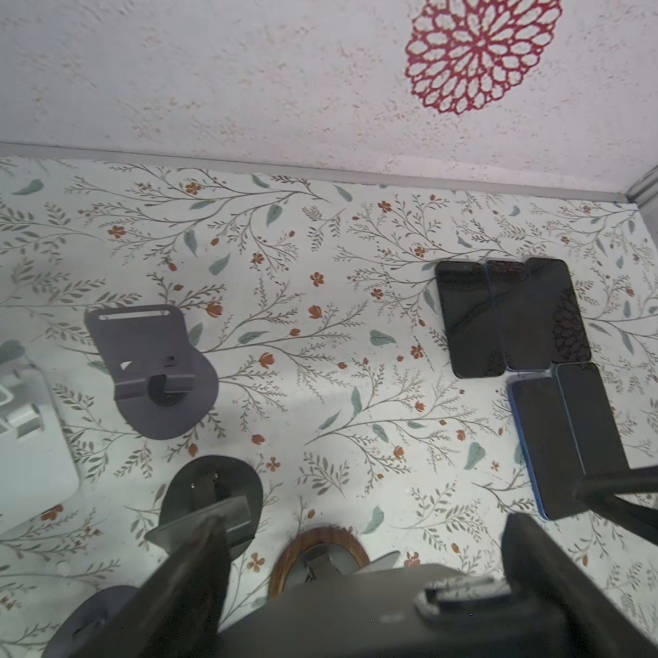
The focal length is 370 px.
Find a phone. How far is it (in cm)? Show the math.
Position in the image: (472, 339)
Opposite edges: (456, 261), (480, 376)
Apparent span = √((480 − 456)² + (376 − 261)²) = 117 px
Real span ≈ 14.1 cm
Depth = focal length × real span ÷ apparent span = 370 × 14.1 ÷ 117 = 44.6 cm
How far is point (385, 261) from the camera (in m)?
0.45
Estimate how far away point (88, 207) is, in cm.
38.3
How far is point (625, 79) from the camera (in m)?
0.48
